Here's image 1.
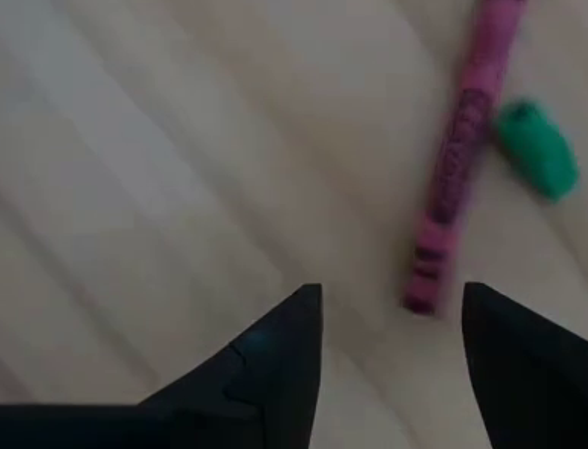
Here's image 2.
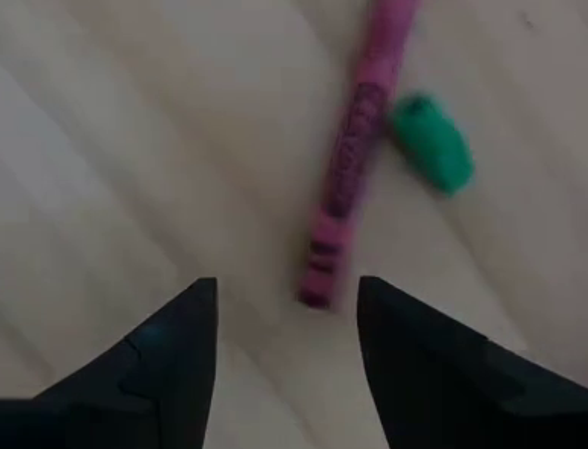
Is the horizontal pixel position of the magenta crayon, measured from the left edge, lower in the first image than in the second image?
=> no
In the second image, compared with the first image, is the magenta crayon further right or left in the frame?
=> left
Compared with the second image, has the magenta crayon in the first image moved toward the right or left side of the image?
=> right
